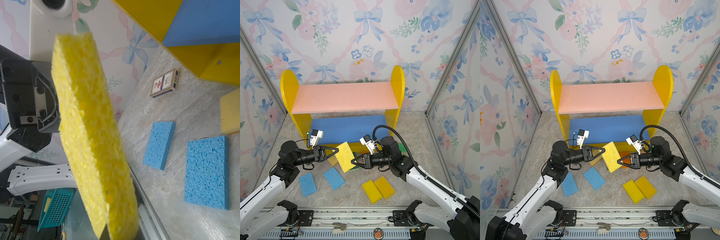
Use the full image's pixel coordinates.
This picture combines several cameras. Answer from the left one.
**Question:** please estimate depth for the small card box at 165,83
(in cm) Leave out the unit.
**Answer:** 47.0

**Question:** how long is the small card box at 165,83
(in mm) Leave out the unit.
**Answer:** 90

